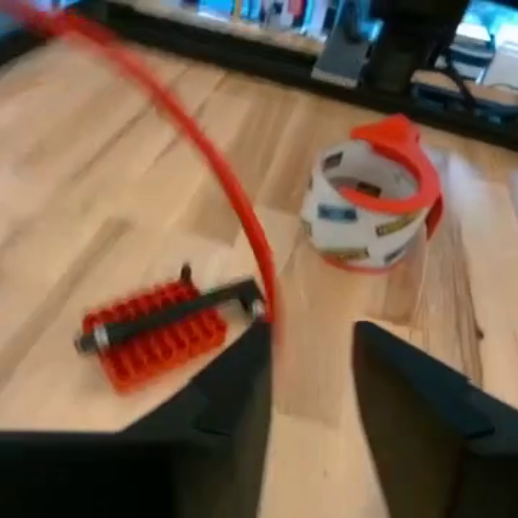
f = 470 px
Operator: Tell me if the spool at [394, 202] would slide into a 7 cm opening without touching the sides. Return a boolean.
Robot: False
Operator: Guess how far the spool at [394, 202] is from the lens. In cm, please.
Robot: Roughly 28.9 cm.
